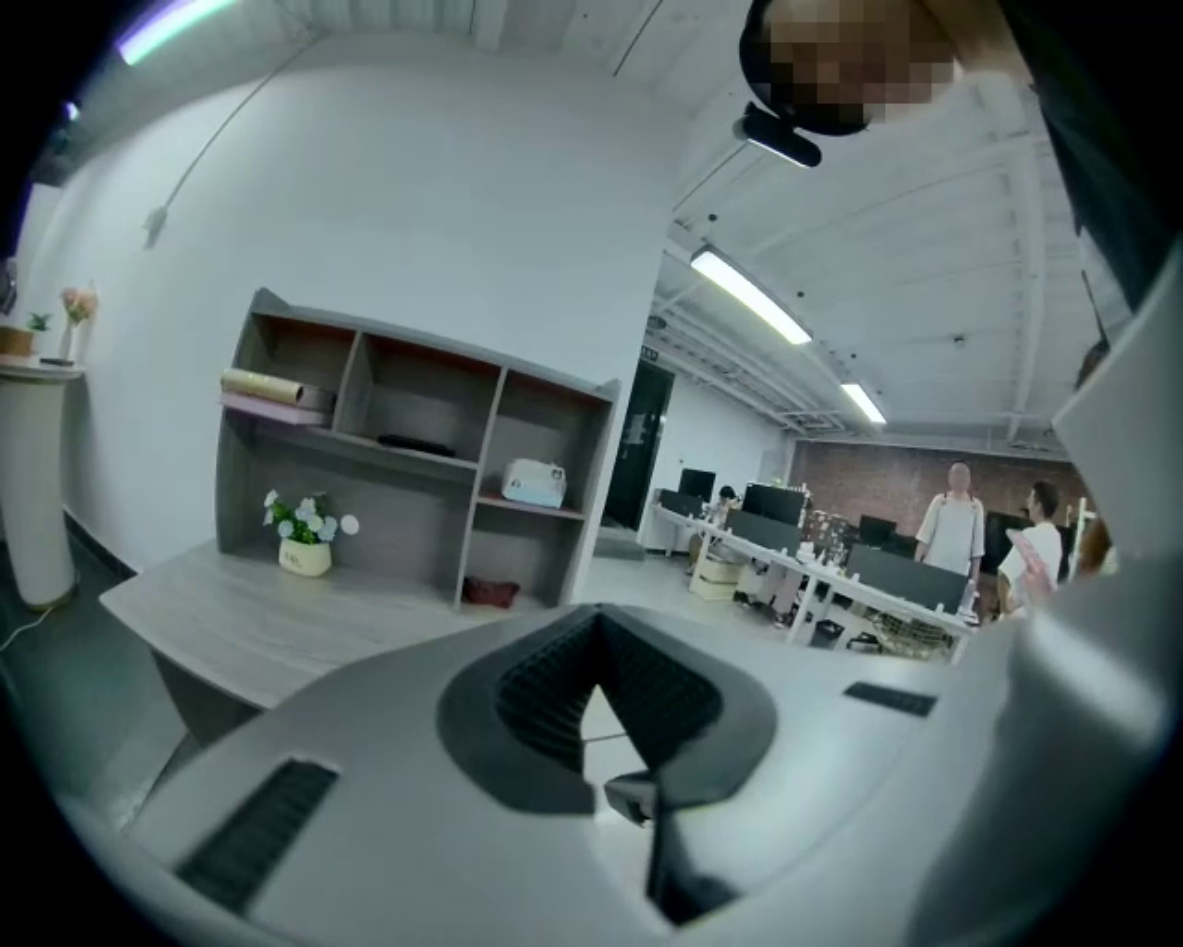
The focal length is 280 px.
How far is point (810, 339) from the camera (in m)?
1.676
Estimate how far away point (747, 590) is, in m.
3.038
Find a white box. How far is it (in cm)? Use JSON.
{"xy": [535, 487], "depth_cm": 59.7}
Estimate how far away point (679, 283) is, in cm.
208.2
